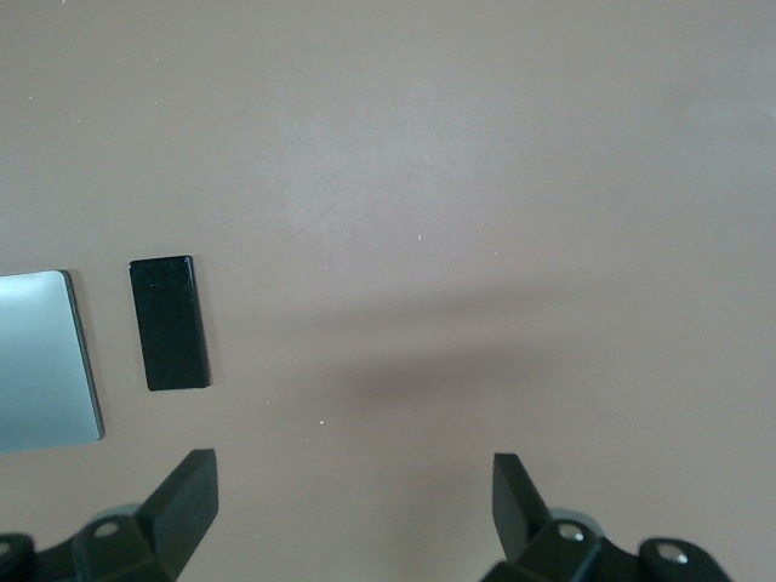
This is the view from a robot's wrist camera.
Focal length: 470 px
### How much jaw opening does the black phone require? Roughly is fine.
3 in

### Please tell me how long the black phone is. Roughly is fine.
6 in

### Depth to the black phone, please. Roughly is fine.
21 in

